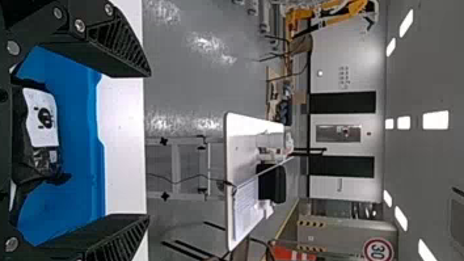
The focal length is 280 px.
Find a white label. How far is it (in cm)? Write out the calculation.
Location: (41, 123)
Edge pixels: (39, 91), (44, 146)
Span in pixels = sqrt((44 - 39)^2 + (146 - 91)^2) = 55 px
Real span: about 6.6 cm
Distance from the camera = focal length * real span / span in pixels = 280 * 6.6 / 55 = 33.6 cm
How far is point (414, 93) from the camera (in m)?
5.90
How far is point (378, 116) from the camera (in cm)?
861.2
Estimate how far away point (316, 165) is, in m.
9.62
